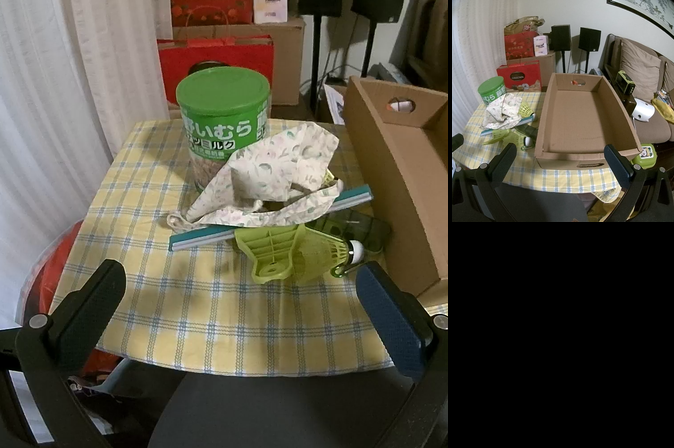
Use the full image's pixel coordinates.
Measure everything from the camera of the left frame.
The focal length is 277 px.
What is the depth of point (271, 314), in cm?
22.5
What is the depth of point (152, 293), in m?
0.24
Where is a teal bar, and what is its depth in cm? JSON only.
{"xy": [205, 237], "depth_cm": 28.0}
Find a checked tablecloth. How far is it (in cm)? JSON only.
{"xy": [197, 298], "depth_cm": 24.0}
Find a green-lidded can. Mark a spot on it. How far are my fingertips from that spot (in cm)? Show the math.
Where the fingertips would meet: pixel (240, 256), depth ≈ 13.1 cm
Green-lidded can: pixel (222, 119), depth ≈ 26.1 cm
Ahead = object depth − fingertip depth = 26.1 − 13.1 = 13.0 cm
Right of the fingertips ≈ -1.6 cm
Down from the fingertips ≈ -9.8 cm
Straight-line distance = √(ahead² + right² + down²) = √(13.0² + (-1.6)² + (-9.8)²) = 16.4 cm
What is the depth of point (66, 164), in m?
0.44
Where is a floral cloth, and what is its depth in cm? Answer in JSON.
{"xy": [277, 173], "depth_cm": 26.4}
